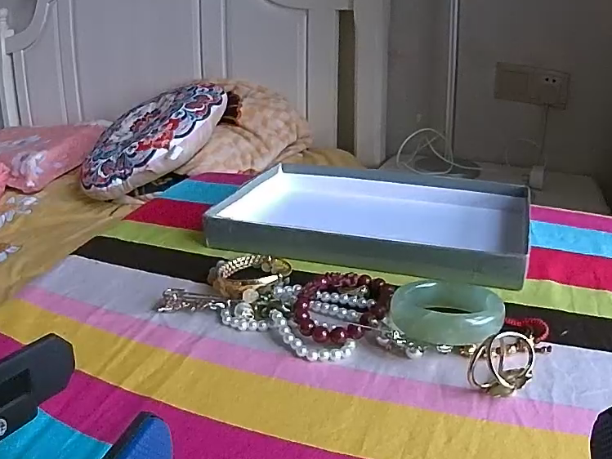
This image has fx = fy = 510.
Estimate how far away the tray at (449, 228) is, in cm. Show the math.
Physical span ≈ 30.9 cm
Edges: (222, 201), (528, 238)
Span in pixels = √((528 - 222)² + (238 - 201)²) = 308 px
Depth = focal length × physical span / span in pixels = 510 × 30.9 / 308 = 51.2 cm
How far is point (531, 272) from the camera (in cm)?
42.8
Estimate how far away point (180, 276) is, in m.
0.417
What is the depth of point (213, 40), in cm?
121.0
